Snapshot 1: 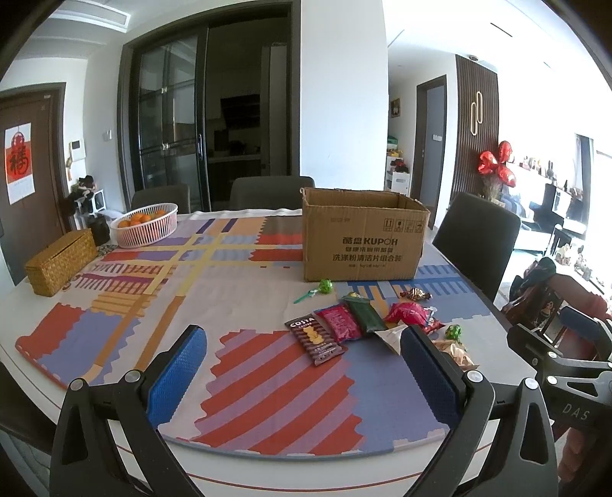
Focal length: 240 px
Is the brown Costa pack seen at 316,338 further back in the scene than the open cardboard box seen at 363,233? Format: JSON {"value": false}
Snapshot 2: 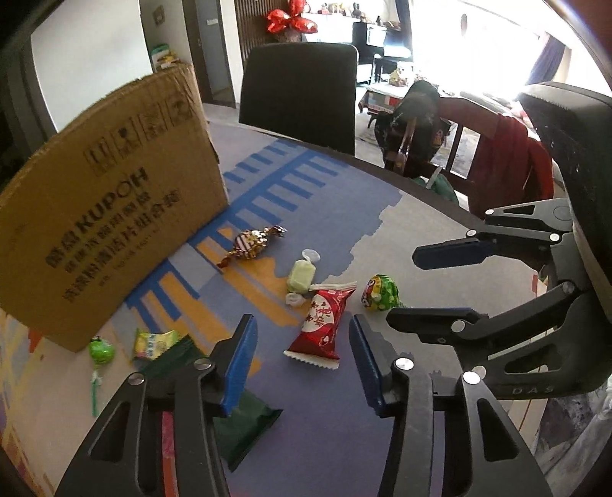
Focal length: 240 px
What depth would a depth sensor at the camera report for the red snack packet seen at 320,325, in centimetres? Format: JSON {"value_cm": 14.3}
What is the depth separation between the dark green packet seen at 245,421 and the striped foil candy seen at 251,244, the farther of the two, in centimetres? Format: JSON {"value_cm": 7.2}
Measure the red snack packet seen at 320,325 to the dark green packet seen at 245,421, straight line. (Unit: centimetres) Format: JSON {"value_cm": 7.7}
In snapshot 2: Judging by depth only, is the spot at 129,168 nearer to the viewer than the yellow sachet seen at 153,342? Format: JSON {"value": true}
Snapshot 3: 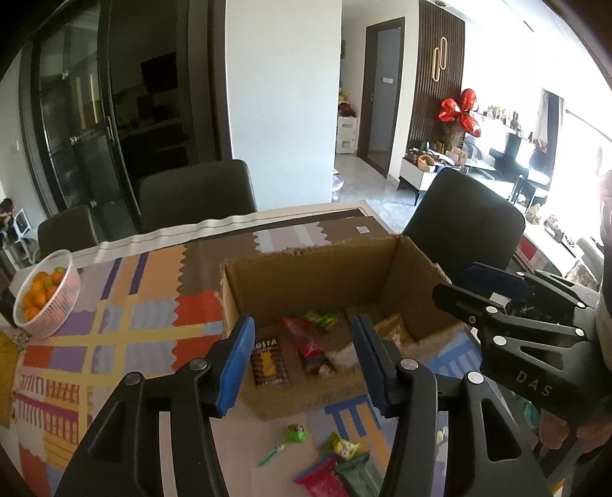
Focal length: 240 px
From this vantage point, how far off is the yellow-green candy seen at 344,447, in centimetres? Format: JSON {"value_cm": 21.1}
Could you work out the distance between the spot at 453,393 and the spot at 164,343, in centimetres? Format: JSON {"value_cm": 39.5}
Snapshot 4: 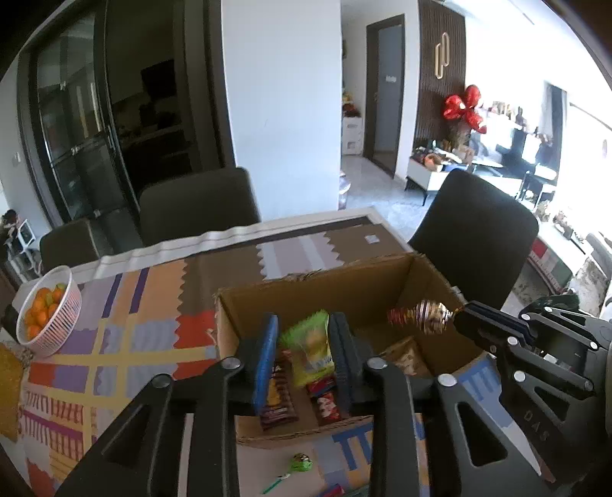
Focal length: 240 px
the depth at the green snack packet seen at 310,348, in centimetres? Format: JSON {"value_cm": 11.4}
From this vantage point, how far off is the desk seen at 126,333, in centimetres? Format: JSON {"value_cm": 34.0}
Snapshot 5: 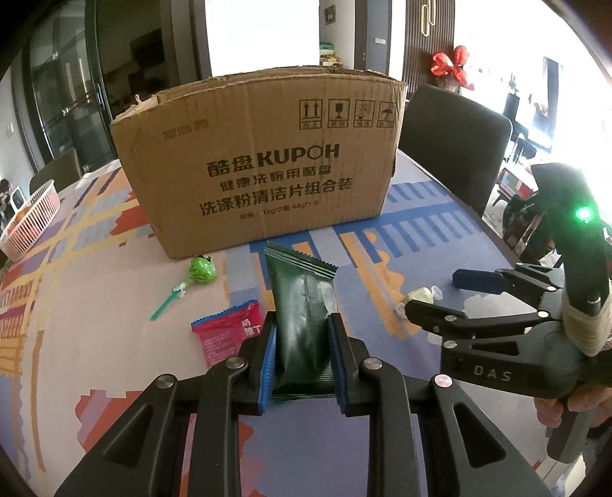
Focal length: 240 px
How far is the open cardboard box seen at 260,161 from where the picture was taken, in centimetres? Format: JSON {"value_cm": 16.3}
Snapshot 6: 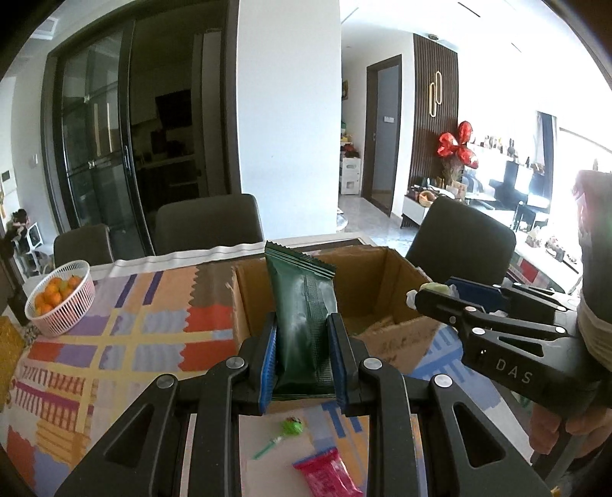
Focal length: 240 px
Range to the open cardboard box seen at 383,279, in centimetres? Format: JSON {"value_cm": 36.7}
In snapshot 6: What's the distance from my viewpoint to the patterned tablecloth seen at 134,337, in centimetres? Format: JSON {"value_cm": 35.6}
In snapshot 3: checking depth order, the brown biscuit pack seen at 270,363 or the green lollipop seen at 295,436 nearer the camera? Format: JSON {"value": "green lollipop"}
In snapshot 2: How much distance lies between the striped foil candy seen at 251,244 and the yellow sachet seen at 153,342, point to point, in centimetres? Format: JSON {"value_cm": 11.1}
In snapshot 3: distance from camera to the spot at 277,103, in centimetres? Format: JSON {"value_cm": 103.2}
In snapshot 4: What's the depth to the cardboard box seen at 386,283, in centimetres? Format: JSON {"value_cm": 27.6}
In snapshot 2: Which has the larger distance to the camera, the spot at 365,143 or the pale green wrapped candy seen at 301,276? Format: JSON {"value": "spot at 365,143"}
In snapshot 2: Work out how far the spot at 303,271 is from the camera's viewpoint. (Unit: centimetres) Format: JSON {"value_cm": 17.6}
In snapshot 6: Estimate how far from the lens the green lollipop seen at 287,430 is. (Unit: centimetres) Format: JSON {"value_cm": 23.2}
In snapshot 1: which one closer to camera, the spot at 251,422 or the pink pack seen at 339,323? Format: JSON {"value": "spot at 251,422"}
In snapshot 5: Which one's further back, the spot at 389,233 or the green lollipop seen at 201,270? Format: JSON {"value": "spot at 389,233"}
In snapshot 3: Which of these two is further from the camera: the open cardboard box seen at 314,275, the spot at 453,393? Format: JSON {"value": "open cardboard box seen at 314,275"}
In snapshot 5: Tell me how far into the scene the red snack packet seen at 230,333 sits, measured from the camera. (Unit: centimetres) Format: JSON {"value_cm": 15.2}
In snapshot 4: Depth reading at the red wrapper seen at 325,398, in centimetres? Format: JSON {"value_cm": 25.7}
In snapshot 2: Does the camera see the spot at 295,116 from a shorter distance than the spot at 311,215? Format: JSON {"value": false}
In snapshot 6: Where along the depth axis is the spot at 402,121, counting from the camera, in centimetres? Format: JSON {"value_cm": 216.0}
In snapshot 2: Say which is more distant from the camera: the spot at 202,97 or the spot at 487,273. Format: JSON {"value": "spot at 202,97"}
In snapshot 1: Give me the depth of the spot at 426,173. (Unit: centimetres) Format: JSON {"value_cm": 322.2}
